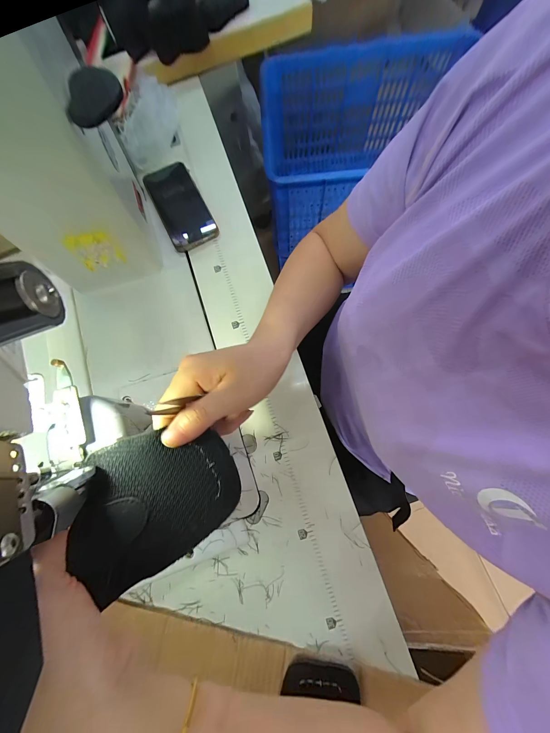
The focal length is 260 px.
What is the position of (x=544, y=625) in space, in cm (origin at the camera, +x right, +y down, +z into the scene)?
(15.6, 15.0, 15.1)

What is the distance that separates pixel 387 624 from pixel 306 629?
9.7cm

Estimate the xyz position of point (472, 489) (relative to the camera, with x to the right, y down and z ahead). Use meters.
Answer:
(0.132, 0.082, 0.174)

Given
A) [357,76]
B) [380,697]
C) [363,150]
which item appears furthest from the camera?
[363,150]

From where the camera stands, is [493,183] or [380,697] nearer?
[493,183]

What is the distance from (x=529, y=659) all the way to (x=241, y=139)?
1221 millimetres

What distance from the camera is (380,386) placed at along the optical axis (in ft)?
0.75

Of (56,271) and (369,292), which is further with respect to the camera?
(56,271)

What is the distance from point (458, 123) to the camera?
165 millimetres

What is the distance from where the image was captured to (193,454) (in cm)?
18.5

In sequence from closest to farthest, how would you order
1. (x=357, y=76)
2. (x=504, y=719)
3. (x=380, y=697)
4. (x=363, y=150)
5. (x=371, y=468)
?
(x=504, y=719) → (x=380, y=697) → (x=371, y=468) → (x=357, y=76) → (x=363, y=150)

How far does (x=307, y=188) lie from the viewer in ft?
2.18

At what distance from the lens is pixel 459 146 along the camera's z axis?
16.7 centimetres

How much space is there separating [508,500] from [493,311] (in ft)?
0.38

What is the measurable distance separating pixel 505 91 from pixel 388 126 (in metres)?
1.01

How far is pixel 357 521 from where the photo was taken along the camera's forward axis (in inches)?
13.09

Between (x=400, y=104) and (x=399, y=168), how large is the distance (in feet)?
3.05

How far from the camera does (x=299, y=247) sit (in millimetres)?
327

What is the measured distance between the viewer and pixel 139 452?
17.6 centimetres

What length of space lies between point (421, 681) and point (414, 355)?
37.6 cm

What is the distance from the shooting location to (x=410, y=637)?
0.41m

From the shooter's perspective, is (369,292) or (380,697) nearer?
(369,292)

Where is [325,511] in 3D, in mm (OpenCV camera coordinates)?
(65, 187, 336)
